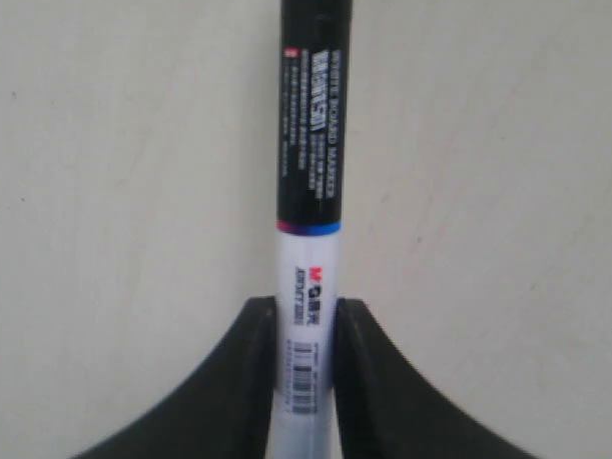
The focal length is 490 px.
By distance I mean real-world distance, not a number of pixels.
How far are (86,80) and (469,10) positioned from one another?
11.7 cm

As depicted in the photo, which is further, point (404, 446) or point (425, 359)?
point (425, 359)

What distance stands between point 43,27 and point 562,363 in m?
0.194

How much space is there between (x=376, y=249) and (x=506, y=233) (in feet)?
0.127

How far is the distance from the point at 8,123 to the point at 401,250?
0.145 m

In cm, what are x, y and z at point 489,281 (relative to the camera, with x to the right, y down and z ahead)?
(5.6, 1.6, 15.2)

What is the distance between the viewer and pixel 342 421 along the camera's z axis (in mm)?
104

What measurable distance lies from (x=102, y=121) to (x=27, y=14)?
0.125 feet

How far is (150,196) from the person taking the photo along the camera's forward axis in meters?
0.174

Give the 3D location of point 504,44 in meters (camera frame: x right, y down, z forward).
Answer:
(0.048, -0.045, 0.118)

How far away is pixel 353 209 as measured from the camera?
153 millimetres

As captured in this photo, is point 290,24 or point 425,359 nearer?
point 290,24

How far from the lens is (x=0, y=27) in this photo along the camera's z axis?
0.515 ft

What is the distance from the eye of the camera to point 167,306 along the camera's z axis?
20.1cm

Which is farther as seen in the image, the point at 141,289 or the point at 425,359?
the point at 141,289

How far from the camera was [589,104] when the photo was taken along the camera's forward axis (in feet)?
0.391

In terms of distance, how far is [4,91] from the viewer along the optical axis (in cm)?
17.0

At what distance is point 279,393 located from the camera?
11.1 centimetres

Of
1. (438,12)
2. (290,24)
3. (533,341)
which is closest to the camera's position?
(290,24)

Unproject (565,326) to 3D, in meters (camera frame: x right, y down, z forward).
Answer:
(0.078, 0.029, 0.152)

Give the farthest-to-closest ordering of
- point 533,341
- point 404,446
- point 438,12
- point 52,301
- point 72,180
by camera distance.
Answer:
point 52,301
point 72,180
point 533,341
point 438,12
point 404,446

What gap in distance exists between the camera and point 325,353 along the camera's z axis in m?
0.108

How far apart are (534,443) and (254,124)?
0.148m
